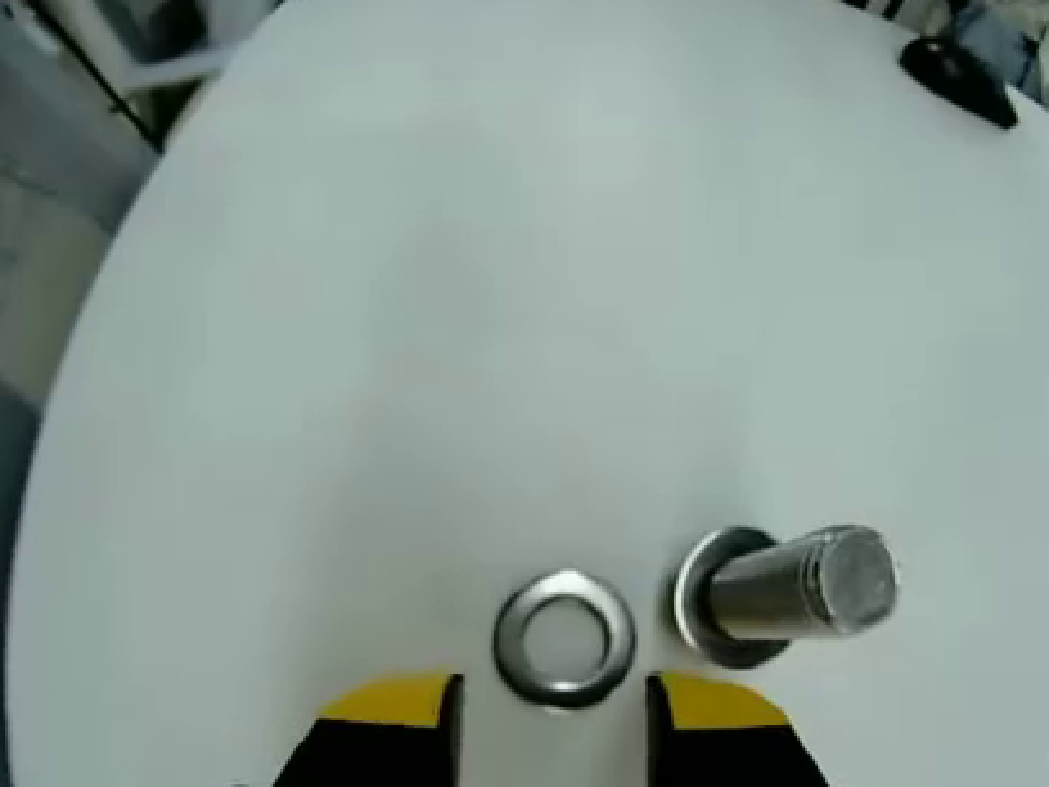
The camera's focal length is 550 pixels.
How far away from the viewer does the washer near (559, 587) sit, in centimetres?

13.4 centimeters.

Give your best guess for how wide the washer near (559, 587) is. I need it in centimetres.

3.5 centimeters.

